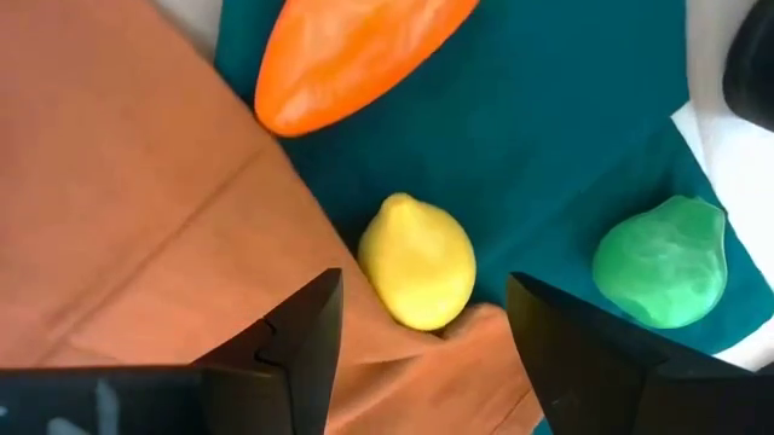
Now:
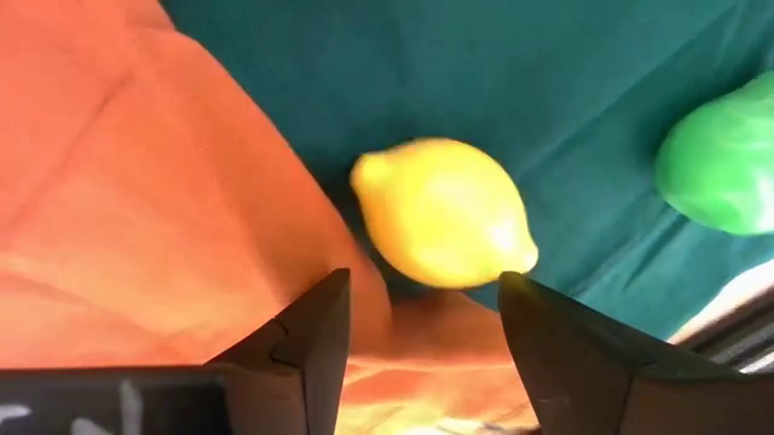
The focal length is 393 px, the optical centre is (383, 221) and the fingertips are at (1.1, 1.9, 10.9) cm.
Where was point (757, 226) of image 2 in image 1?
[669, 322]
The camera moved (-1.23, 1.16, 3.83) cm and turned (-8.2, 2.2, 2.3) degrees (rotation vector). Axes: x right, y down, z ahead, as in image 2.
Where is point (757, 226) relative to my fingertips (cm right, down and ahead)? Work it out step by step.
In image 1: (669, 322)
Lens distortion: small
Without the rotation = (669, 322) rotated by (8.2, -2.2, -2.3) degrees = (643, 251)
Disparity in x = 643 - 757 = -114 px
Pixels from centre = 643 - 383 = 260 px
Depth = (focal length · move right - pixels from centre · move ahead) / disparity = (393 · (-1.23) - 260 · 3.83) / (-114) = (-483.39 - 995.8) / (-114) = -1479.19 / (-114) = 13.0 cm
Right of the camera ≈ 12.6 cm
Down from the camera ≈ 0.2 cm
Offset = (right, down, depth) - fingertips = (12.6, 0.2, 13.0) - (1.1, 1.9, 10.9) = (11.5, -1.7, 2.1) cm
Between the fingers? no
